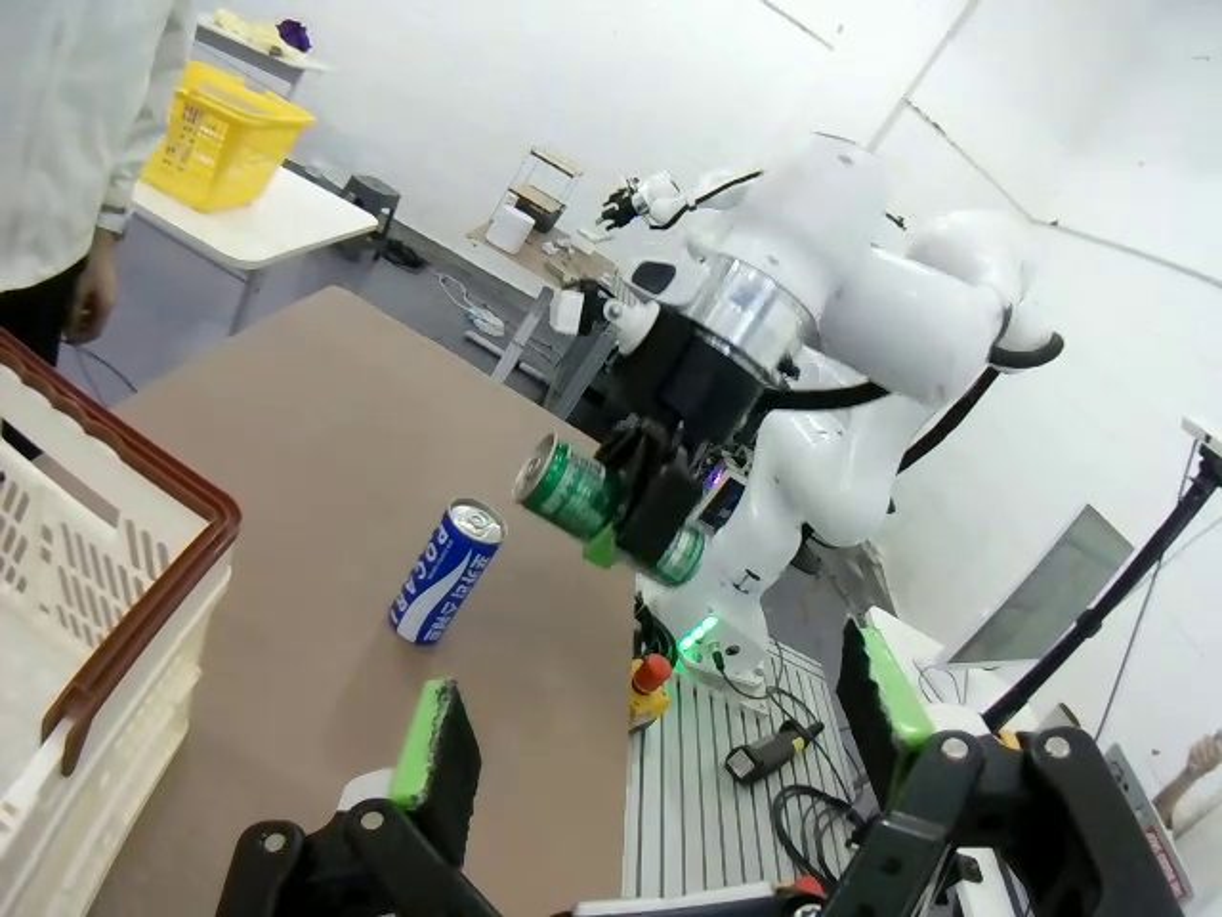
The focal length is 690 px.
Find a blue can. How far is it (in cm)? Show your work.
Position in the image: (468, 535)
Edge pixels: (420, 557), (473, 588)
Size in pixels = √((473 - 420)² + (588 - 557)²) = 61 px
Real size ≈ 4.9 cm
Distance from the camera = focal length × real size / size in pixels = 690 × 4.9 / 61 = 55.4 cm
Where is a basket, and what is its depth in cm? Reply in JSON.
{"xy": [231, 134], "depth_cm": 88.1}
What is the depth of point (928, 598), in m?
2.95
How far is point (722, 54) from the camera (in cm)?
301.6
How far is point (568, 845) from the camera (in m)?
0.49
